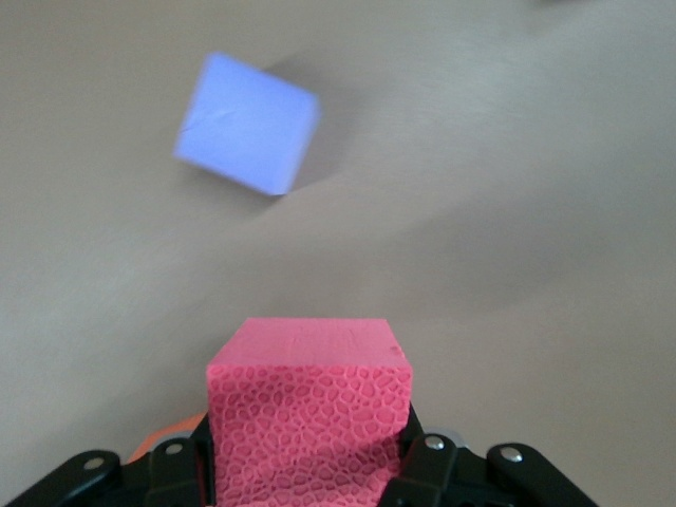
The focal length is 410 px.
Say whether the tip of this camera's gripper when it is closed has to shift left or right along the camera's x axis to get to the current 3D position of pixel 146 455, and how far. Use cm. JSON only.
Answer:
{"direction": "left", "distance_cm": 4.5}

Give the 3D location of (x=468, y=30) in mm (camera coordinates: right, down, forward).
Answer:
(86, -151, 272)

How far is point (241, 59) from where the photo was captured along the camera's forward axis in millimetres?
276

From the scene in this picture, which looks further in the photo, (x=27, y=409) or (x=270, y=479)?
(x=27, y=409)

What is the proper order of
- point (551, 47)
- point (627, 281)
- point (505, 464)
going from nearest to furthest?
point (505, 464), point (551, 47), point (627, 281)

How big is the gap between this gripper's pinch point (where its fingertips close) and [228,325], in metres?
0.158

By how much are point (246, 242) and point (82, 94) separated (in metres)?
0.152

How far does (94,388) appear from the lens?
0.311 meters

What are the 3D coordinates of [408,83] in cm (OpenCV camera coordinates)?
(4.6, -11.7, 27.8)

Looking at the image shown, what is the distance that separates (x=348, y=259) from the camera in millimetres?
297

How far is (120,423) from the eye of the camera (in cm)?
31.5

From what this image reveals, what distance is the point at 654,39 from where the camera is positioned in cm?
27.1

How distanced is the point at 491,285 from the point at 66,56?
1.110ft

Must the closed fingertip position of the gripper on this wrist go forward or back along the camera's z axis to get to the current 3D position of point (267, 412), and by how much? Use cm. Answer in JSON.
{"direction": "back", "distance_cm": 4.4}

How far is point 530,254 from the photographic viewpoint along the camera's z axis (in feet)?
0.966

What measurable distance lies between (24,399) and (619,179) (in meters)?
0.472

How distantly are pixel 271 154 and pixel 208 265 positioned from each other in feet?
0.366

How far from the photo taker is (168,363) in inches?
12.11

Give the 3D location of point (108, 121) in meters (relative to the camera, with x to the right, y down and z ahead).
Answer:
(-0.162, -0.093, 0.283)

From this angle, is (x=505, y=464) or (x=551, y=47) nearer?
(x=505, y=464)

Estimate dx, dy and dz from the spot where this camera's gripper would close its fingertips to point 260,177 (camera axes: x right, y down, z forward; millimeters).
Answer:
(-34, -103, 65)

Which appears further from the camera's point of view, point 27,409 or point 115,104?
point 27,409

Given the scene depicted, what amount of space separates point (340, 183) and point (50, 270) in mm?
224

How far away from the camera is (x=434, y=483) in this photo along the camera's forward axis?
9.2cm

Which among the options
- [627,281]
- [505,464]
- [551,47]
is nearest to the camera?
[505,464]

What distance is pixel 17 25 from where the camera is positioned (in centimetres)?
27.4

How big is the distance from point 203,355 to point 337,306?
10.8 cm
